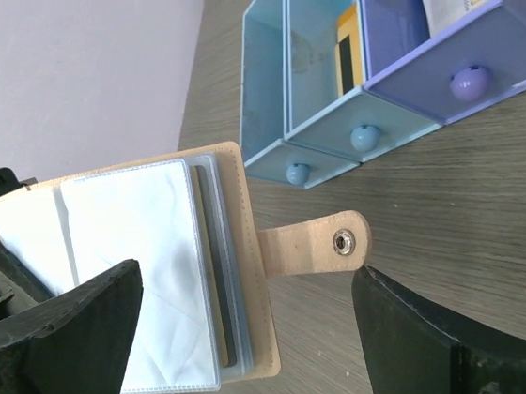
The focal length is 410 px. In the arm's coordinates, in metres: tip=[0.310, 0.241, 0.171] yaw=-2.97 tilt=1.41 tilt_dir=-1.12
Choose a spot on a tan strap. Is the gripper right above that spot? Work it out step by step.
Tan strap: pixel (317, 246)
Where the gripper would land: (491, 309)
Error right in the picture ≈ 0.006 m (measured parallel to the ground, though from here the point appears left of the landing spot)
Error up in the picture ≈ 0.013 m
Picture right, in the arm's axes = (cos(yaw), sin(yaw)) = (cos(-2.97), sin(-2.97)) = (-0.985, -0.171)
Picture up, in the arm's axes = (-sin(yaw), cos(yaw)) = (0.171, -0.985)
Move = error right × picture right + error up × picture up = 0.006 × (-0.985, -0.171) + 0.013 × (0.171, -0.985) = (-0.004, -0.014) m
Goal = tip + move = (0.310, 0.241) + (-0.004, -0.014) = (0.306, 0.227) m
Distance to move = √((-0.004)² + (-0.014)²) = 0.015 m
Lined up (within 0.02 m)? 0.015 < 0.02, so yes
